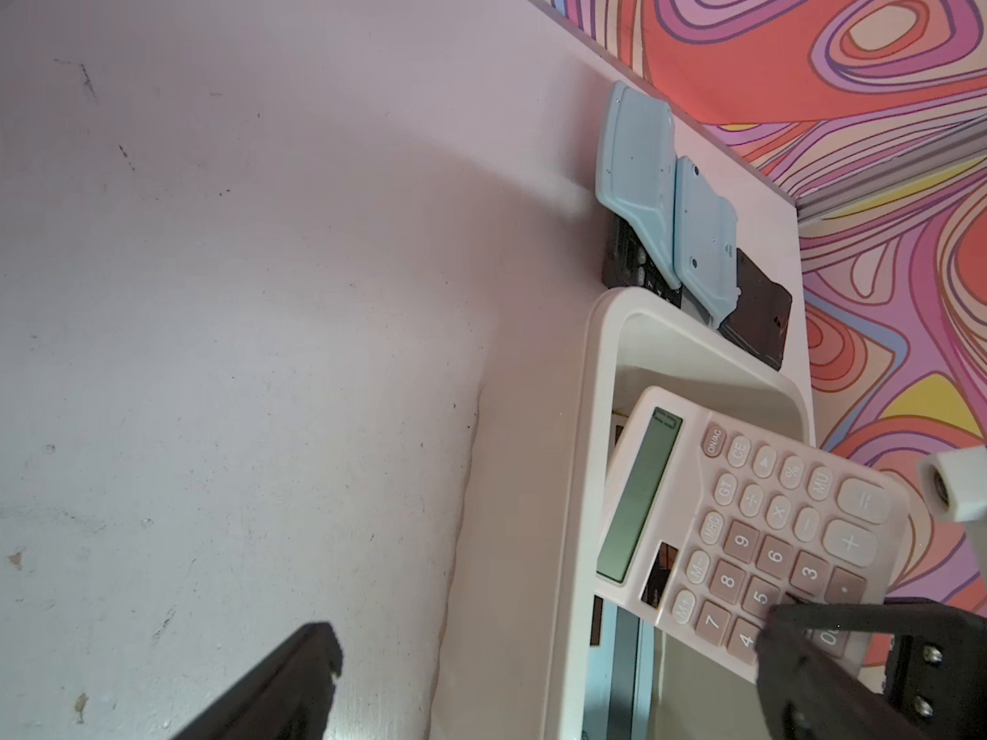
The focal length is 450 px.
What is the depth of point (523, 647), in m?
0.20
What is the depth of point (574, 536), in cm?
18.2
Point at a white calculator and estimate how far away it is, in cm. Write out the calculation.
Position in the image: (744, 522)
Edges: (699, 651), (782, 436)
Size in the image = √((782 − 699)² + (651 − 436)²) = 230 px
True size ≈ 12.0 cm
Distance from the camera = focal length × true size ÷ size in the image = 450 × 12.0 ÷ 230 = 23.5 cm
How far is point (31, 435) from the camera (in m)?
0.18
